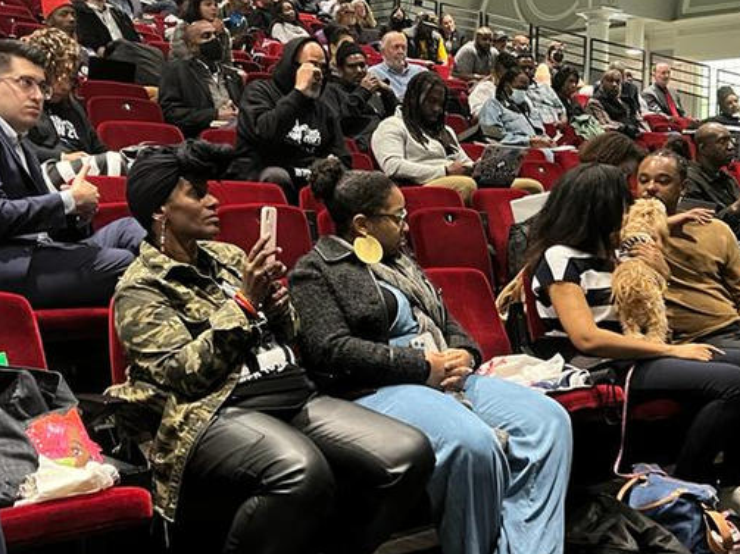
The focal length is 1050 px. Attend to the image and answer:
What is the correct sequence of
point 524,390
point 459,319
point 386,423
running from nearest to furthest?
point 386,423
point 524,390
point 459,319

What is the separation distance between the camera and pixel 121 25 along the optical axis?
5886mm

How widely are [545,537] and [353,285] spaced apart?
0.65m

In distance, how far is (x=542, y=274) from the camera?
270 cm

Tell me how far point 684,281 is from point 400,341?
3.58ft

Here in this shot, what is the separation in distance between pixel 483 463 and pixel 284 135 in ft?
6.25

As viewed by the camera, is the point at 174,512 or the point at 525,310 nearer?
the point at 174,512

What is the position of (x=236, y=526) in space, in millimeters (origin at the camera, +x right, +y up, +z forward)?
(-228, -425, 1792)

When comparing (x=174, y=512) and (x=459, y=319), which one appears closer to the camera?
(x=174, y=512)

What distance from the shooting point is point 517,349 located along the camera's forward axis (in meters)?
2.93

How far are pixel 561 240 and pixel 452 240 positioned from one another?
0.66 metres

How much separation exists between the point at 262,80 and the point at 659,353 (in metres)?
1.88

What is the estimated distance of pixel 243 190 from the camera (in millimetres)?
3276

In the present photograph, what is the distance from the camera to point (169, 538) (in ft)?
6.78

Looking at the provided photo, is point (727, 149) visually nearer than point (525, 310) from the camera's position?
No

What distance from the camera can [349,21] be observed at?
316 inches

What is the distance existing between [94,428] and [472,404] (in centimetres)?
82

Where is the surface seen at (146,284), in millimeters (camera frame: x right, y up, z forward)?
(-411, -13, 1923)

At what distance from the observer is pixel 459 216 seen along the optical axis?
11.1 ft

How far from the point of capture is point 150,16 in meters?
7.52

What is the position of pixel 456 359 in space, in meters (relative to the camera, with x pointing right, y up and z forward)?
(0.19, -0.18, 2.24)

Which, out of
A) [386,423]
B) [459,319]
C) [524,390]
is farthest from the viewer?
[459,319]

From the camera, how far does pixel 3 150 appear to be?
2323 mm
